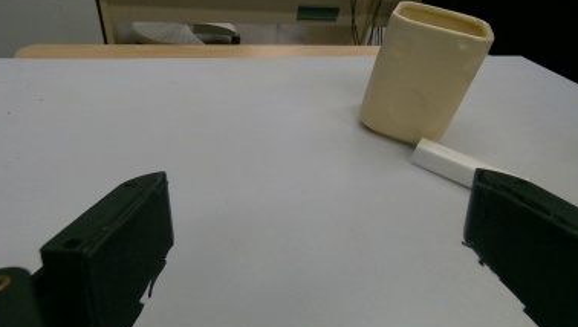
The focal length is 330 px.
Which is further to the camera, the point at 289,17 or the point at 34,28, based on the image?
the point at 289,17

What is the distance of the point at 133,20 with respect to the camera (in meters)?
1.300

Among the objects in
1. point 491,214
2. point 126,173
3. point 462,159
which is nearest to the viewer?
point 491,214

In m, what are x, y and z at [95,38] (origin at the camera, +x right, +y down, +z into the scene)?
(-0.716, -0.462, 1.210)

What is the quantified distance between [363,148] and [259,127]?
10.0cm

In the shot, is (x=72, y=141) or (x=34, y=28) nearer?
(x=72, y=141)

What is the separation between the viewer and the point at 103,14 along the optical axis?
120.1 centimetres

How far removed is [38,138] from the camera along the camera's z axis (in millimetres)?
256

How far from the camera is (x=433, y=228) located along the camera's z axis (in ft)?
0.806

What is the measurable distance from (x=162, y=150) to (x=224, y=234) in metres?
0.099

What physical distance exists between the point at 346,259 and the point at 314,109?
7.38 inches

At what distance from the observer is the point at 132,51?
1.470 ft

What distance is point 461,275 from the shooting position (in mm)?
216

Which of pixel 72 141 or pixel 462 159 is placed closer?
pixel 72 141

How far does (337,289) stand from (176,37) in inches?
70.35

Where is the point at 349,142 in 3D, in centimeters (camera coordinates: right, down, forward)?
(5.7, -2.0, 31.7)

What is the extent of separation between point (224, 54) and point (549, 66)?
1.331m

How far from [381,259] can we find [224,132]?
0.171 metres

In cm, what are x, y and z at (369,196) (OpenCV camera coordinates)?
(6.3, 2.6, 26.2)

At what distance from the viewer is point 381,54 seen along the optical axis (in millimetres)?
290

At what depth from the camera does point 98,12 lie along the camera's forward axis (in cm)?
120.3

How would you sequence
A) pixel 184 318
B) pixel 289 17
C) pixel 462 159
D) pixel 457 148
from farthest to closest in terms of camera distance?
pixel 289 17, pixel 457 148, pixel 462 159, pixel 184 318

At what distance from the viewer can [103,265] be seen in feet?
0.198
